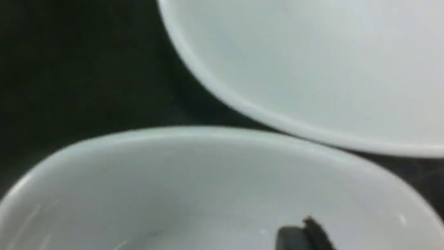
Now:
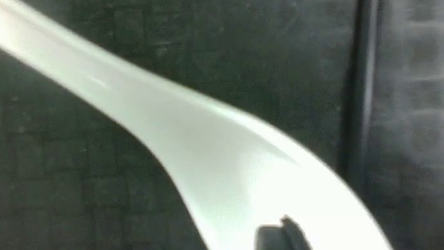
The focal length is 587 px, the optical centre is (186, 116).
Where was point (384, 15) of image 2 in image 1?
out of view
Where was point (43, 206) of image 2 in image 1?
out of view
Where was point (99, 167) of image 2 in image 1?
out of view
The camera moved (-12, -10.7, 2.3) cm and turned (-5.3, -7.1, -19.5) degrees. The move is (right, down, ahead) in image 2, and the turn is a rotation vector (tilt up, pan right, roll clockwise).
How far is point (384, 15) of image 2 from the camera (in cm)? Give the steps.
Same point in image 1: out of view, so can't triangulate
Estimated depth ≈ 15.0 cm
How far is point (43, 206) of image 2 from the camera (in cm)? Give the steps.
Same point in image 1: out of view, so can't triangulate
Estimated depth ≈ 17.0 cm
